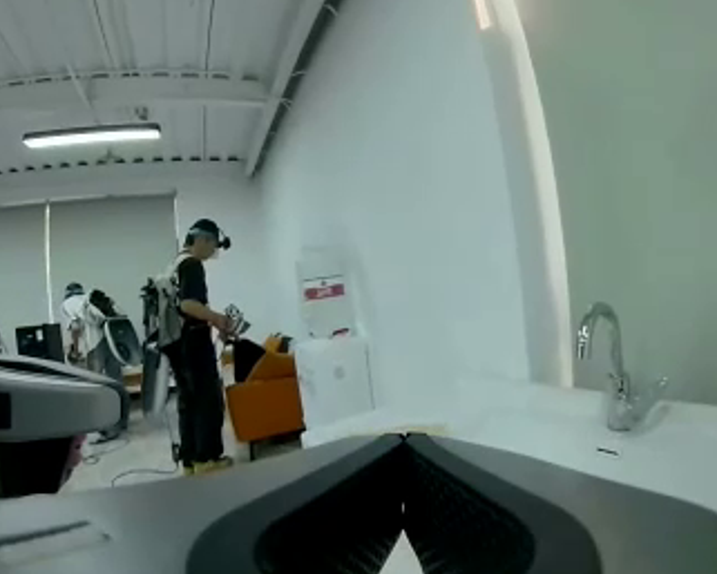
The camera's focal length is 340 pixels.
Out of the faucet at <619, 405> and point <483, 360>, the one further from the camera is point <483, 360>.
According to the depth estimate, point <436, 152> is 101 cm from the camera.
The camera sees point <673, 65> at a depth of 45 cm.
